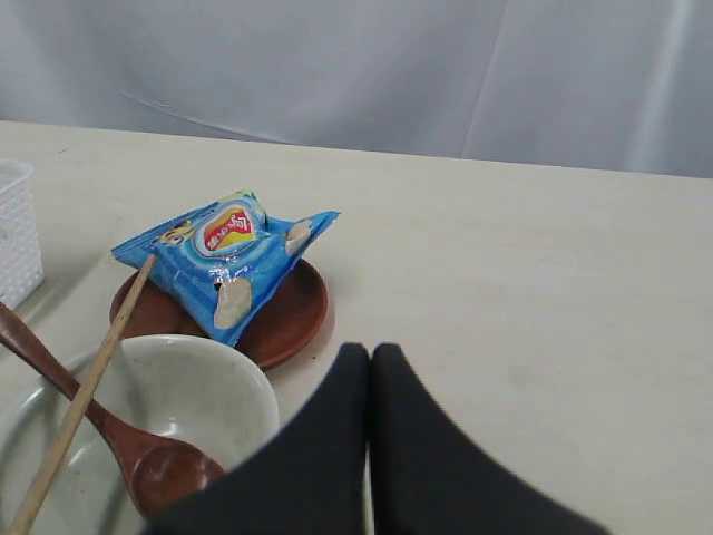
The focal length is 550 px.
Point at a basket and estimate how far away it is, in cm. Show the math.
Position in the image: (20, 261)
Edges: (21, 163), (21, 301)
Apparent span = 301 − 163 = 138 px
True span ≈ 10.2 cm
Distance = focal length × true span ÷ apparent span = 550 × 10.2 ÷ 138 = 40.7 cm
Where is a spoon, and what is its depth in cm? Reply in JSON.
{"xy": [164, 468], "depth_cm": 26.8}
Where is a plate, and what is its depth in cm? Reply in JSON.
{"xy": [287, 322], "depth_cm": 39.5}
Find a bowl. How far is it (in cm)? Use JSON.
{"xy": [184, 387], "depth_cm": 31.4}
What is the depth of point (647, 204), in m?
0.60
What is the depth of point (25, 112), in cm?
87.2
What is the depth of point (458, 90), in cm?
85.5
